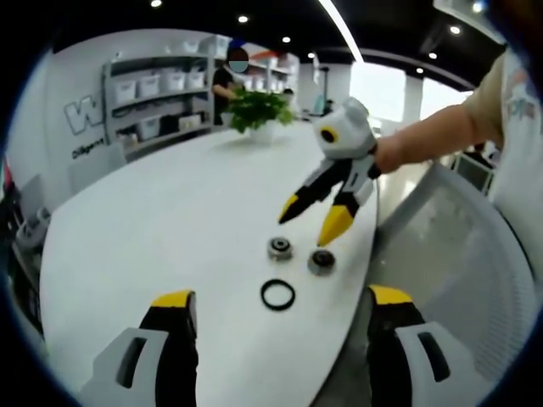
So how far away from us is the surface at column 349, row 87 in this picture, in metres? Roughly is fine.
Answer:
4.20 metres
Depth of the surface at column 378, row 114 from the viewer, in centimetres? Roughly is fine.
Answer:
412 centimetres
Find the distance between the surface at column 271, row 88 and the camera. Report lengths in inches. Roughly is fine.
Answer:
132 inches
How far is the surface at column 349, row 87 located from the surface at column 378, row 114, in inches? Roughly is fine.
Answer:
46 inches
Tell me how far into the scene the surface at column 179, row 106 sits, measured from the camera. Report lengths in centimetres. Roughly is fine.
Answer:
215 centimetres
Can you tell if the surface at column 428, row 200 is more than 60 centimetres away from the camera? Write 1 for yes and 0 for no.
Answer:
0
